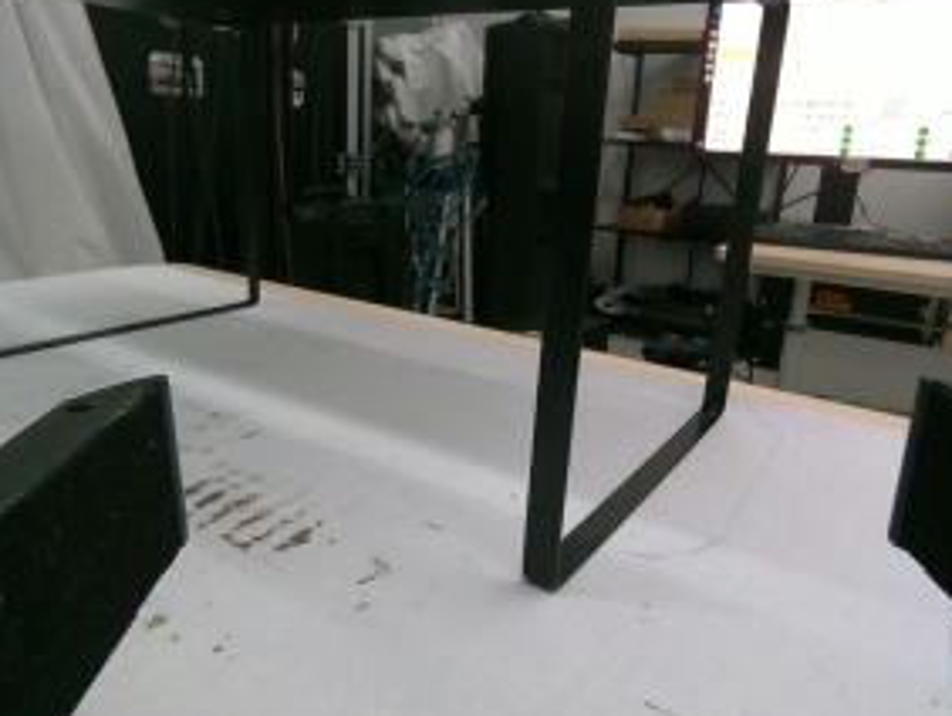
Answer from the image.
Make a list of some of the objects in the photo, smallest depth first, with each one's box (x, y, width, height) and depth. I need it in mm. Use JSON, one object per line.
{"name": "cardboard box", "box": [652, 95, 47, 33], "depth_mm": 3006}
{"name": "cardboard box", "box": [618, 27, 84, 17], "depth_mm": 3036}
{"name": "cardboard box", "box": [618, 206, 64, 27], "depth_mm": 3083}
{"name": "black metal shelf stand", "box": [601, 41, 101, 246], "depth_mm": 3167}

